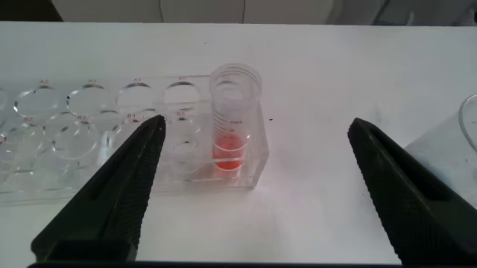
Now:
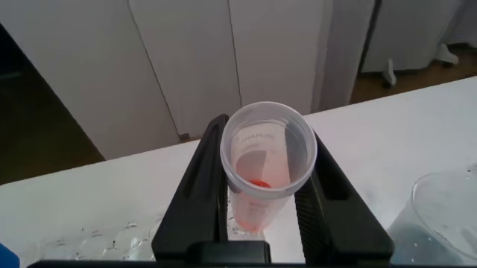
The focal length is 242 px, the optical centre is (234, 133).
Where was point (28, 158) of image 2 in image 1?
out of view
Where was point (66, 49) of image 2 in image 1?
out of view
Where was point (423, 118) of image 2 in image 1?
[453, 58]
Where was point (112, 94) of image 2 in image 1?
out of view
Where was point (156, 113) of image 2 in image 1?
[143, 10]
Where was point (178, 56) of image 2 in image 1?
out of view
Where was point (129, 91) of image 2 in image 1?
out of view
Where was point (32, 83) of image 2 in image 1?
out of view
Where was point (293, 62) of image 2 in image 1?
out of view
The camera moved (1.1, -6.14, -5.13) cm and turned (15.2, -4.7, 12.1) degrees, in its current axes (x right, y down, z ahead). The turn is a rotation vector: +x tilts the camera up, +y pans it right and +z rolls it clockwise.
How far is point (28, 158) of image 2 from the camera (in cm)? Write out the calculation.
Match in image 1: out of view, so can't triangulate
Depth by eye ~ 161.3 cm
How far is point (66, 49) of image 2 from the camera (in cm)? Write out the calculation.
Match in image 1: out of view, so can't triangulate
Depth by eye ~ 87.2 cm
